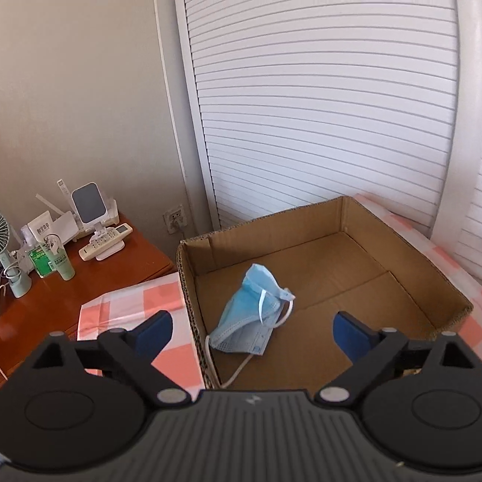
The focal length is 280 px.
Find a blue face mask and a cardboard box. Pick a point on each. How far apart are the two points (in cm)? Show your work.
Blue face mask: at (248, 320), depth ≈ 27.0 cm
Cardboard box: at (333, 253), depth ≈ 38.0 cm
Offset across the image ≈ 13.4 cm
Depth offset = 38.0 − 27.0 = 11.0 cm
Distance = √(offset across the image² + depth offset²) = √(13.4² + 11.0²) = 17.3 cm
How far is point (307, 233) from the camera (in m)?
0.397
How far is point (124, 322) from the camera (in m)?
0.331
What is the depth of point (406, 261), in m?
0.291
